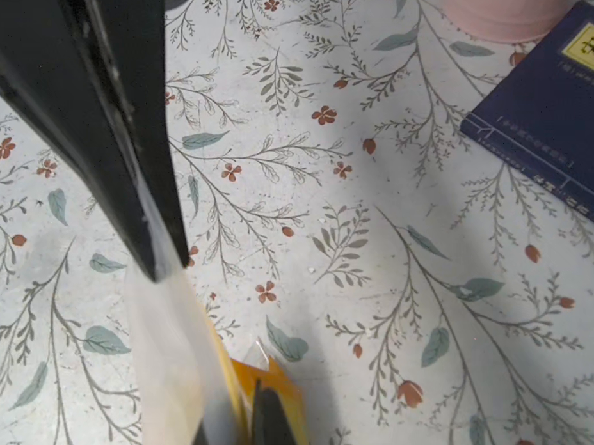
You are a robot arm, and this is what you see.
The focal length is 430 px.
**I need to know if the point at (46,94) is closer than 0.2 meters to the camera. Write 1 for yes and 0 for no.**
1

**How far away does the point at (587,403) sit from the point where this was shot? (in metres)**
It's 0.227 meters away.

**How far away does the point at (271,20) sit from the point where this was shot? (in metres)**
I'd estimate 0.349 meters.

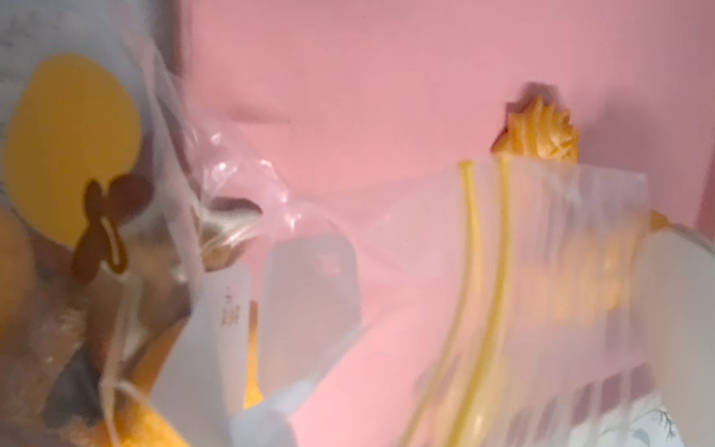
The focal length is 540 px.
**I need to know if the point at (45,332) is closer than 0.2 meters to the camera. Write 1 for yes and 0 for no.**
1

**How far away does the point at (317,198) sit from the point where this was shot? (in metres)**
It's 0.162 meters away.

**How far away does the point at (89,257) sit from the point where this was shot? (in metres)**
I'd estimate 0.112 meters.

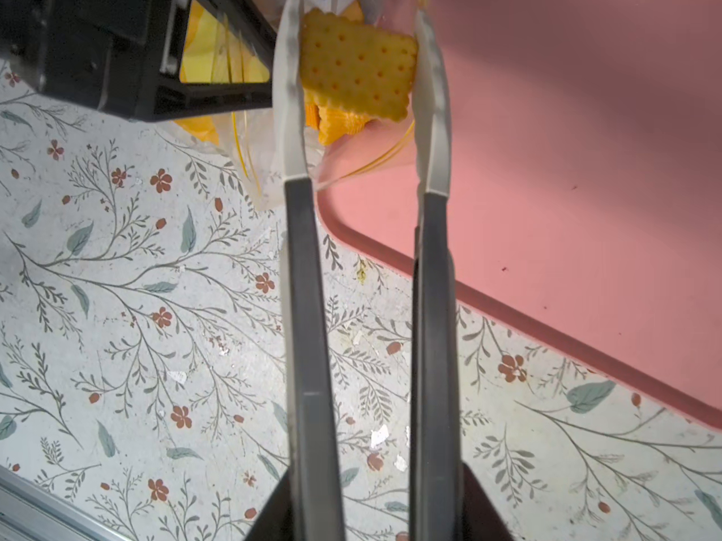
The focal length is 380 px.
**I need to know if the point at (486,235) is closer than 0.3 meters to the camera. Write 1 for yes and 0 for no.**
1

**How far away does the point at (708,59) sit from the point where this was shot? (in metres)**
It's 0.201 meters away.

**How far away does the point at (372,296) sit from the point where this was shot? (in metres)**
I'd estimate 0.262 meters.

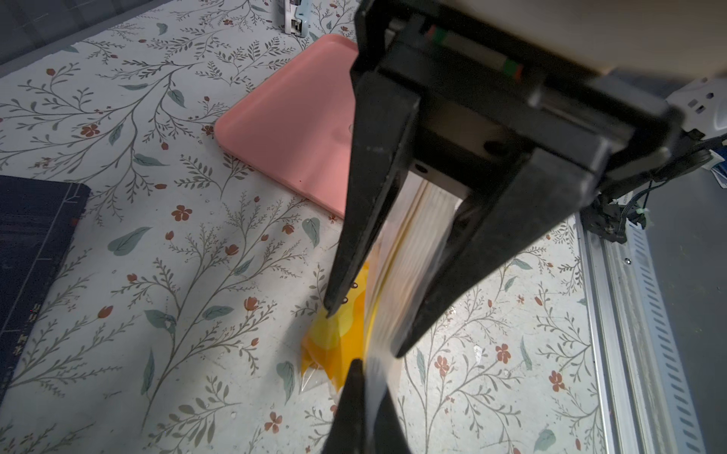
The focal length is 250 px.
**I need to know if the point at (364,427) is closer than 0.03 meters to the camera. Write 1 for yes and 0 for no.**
0

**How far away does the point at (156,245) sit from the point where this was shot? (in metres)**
It's 0.227 meters away.

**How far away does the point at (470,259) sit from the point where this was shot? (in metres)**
I'd estimate 0.076 meters.

